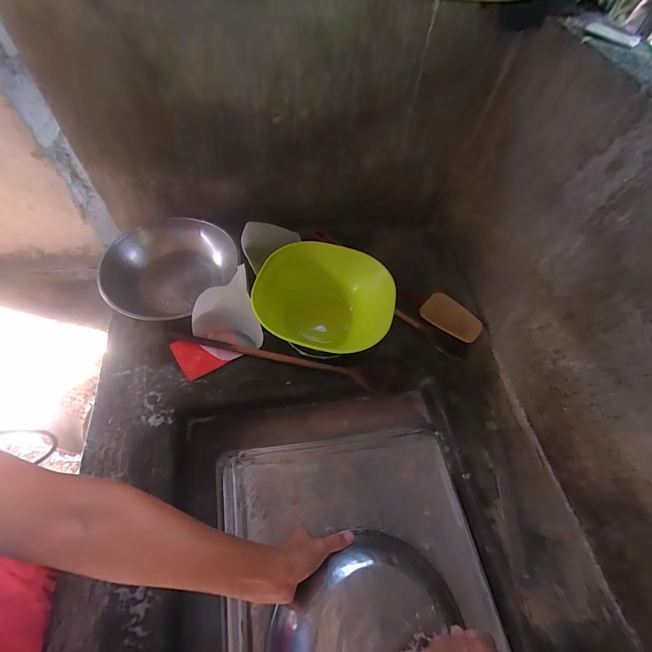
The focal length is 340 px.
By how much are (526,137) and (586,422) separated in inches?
16.46

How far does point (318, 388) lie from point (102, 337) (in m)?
1.394

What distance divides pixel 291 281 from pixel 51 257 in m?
1.639

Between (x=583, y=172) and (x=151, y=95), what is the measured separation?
0.613 metres

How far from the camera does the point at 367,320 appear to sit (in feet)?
1.934

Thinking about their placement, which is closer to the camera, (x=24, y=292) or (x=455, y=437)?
(x=455, y=437)

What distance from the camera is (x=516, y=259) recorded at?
0.574 m

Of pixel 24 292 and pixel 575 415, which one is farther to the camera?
pixel 24 292

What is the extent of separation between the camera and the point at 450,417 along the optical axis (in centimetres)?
56.4

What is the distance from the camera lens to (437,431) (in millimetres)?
579

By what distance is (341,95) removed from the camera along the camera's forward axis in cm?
55.7

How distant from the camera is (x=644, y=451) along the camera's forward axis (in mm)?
398

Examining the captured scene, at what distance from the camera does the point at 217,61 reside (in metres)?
0.437

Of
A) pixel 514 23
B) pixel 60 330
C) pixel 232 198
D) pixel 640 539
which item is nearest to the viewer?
pixel 640 539

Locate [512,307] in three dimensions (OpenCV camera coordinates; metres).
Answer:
(0.318, -0.032, 0.584)

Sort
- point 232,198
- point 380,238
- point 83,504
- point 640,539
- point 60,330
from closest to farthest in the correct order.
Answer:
1. point 83,504
2. point 640,539
3. point 232,198
4. point 380,238
5. point 60,330

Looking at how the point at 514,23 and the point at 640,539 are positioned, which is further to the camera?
the point at 514,23

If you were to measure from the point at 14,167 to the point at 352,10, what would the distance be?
143.6 cm

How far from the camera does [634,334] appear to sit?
1.296 ft

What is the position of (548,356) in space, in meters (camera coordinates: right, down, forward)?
(0.334, 0.046, 0.514)

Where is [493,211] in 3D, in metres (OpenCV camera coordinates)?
(0.304, -0.207, 0.623)

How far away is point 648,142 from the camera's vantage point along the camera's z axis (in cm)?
36.5

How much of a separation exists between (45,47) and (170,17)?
7.52 inches
